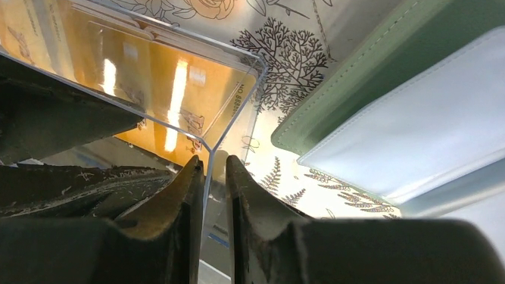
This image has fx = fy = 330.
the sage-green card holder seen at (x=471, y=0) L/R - Right.
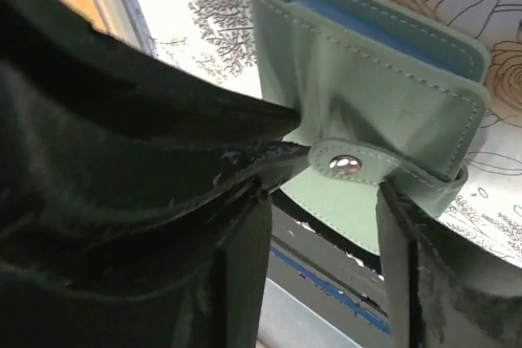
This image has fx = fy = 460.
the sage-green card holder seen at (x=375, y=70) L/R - Right.
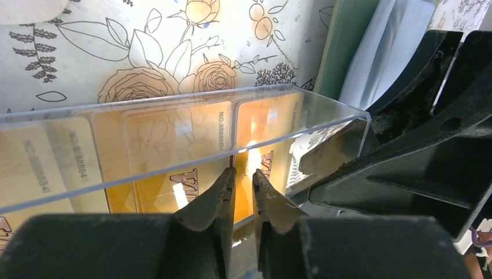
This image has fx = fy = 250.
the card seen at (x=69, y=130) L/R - Left.
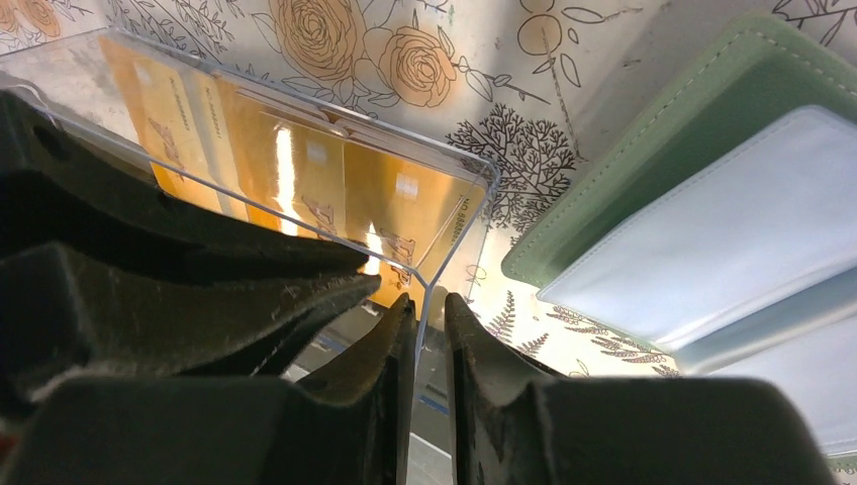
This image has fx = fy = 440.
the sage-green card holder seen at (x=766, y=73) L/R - Right.
